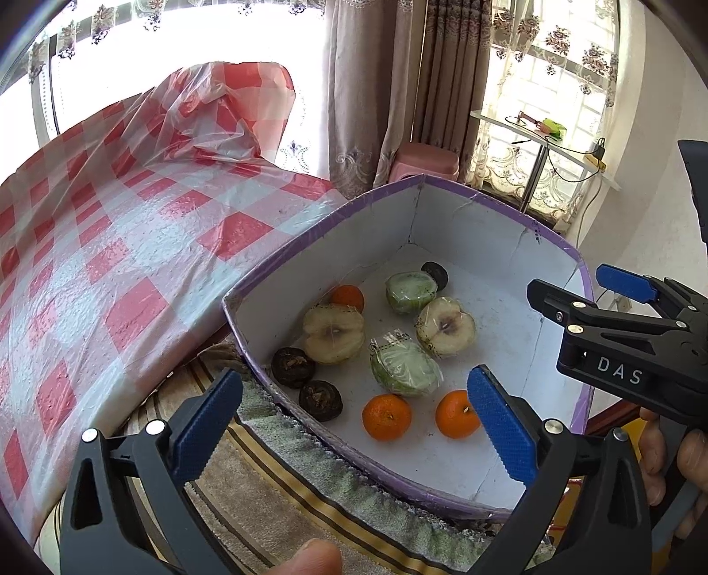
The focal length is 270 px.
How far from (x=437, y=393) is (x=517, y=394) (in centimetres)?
9.7

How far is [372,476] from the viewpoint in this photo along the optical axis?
0.113 metres

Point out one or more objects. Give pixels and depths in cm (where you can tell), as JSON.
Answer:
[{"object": "striped towel", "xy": [310, 487], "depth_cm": 10.7}, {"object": "red-and-white checked cover", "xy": [111, 248]}]

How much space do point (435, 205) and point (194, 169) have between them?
14.09 inches

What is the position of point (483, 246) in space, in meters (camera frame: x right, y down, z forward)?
(0.174, -0.064, 0.337)

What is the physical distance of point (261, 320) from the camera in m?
0.215

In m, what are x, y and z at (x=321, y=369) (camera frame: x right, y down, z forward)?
(-0.034, 0.074, 0.259)

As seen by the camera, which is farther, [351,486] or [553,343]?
[553,343]

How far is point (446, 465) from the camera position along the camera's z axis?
199mm

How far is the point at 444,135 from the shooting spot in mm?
1236

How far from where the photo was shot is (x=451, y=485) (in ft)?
0.607

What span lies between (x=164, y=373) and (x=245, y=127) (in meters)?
0.313

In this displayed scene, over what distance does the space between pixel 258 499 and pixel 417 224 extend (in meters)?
0.369

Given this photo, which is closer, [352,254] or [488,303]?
[352,254]

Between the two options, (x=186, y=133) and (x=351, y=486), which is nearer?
(x=351, y=486)

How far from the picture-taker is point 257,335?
0.713 ft

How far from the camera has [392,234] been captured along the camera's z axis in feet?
1.154

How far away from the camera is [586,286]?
21.1 cm
